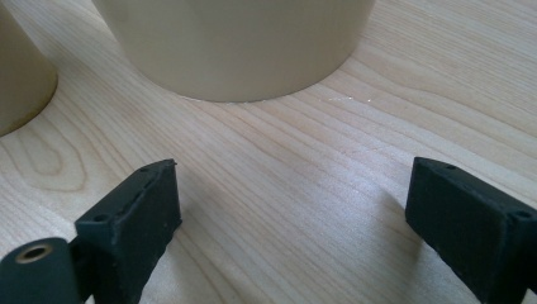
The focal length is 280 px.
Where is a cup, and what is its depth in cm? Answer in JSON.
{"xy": [222, 50], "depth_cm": 9.8}
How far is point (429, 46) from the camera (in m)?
0.141
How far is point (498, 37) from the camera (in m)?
0.144
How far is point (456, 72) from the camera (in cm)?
13.2
